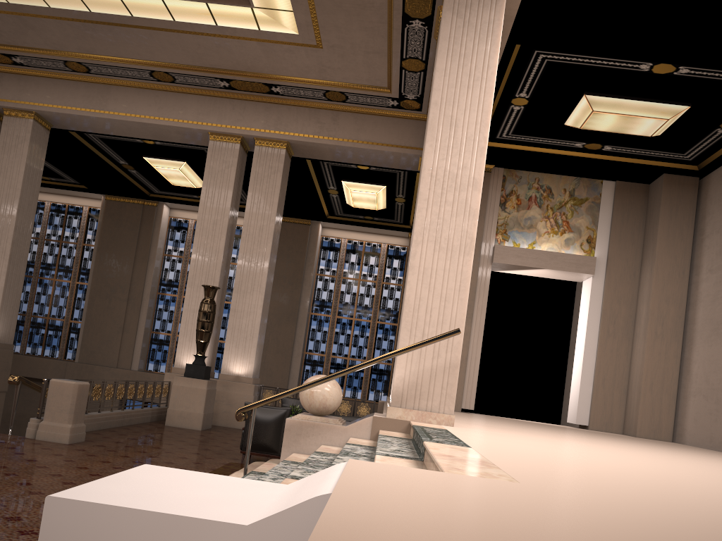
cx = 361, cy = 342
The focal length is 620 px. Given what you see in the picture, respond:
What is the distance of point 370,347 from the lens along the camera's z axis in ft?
67.9

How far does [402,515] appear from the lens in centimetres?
170

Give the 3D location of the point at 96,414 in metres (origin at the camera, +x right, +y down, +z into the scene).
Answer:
(-4.16, 1.15, 9.79)

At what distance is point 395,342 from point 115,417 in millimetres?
11571

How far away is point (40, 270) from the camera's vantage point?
70.1 feet

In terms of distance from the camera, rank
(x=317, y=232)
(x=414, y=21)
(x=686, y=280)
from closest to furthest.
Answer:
1. (x=414, y=21)
2. (x=686, y=280)
3. (x=317, y=232)

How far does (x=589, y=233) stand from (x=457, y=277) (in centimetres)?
771

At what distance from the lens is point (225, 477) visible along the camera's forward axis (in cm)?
277

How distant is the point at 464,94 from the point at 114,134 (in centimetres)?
1069

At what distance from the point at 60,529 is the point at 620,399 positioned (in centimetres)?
1277

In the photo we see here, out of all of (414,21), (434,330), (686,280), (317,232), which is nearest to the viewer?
(434,330)

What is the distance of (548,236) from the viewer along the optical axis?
13.4 meters

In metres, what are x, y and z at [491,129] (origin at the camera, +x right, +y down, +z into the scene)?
(2.52, -4.12, 12.04)

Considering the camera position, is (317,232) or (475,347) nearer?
(475,347)

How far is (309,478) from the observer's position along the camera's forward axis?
104 inches

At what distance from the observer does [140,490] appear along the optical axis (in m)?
2.27

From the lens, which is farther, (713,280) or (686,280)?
(686,280)

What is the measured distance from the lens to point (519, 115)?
1132cm

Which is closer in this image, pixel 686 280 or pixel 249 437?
pixel 249 437

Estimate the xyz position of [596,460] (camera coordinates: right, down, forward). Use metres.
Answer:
(1.80, 0.90, 4.73)

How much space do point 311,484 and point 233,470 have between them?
5662mm

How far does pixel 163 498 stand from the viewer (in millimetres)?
2195

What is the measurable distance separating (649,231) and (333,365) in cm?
1082
